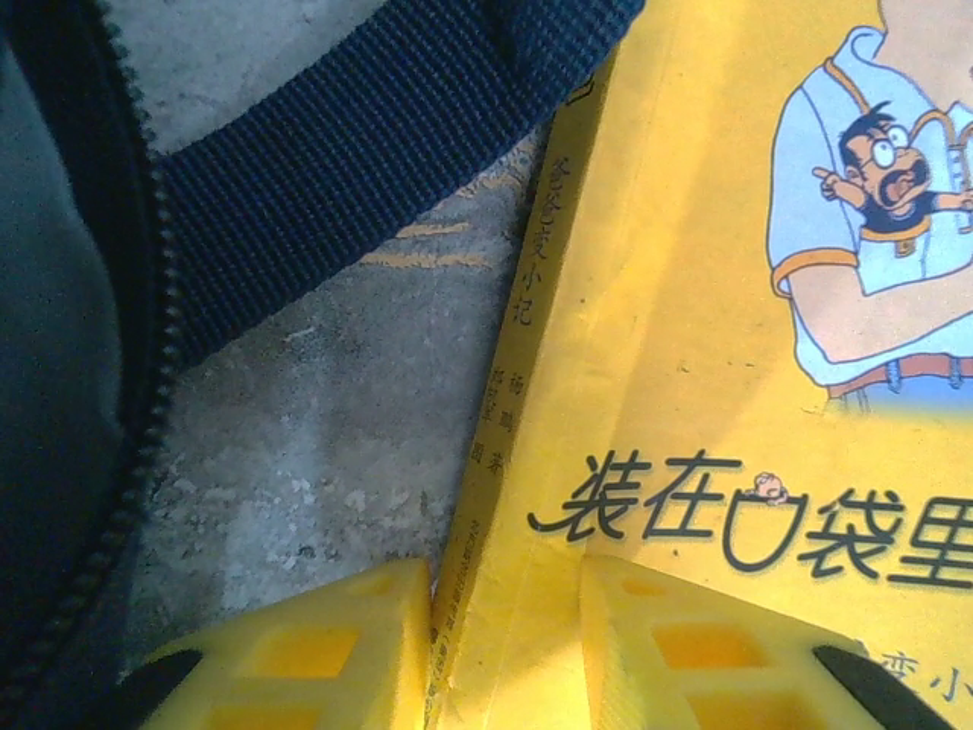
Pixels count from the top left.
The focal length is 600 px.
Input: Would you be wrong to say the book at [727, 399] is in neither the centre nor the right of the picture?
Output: yes
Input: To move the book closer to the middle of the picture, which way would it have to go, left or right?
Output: left
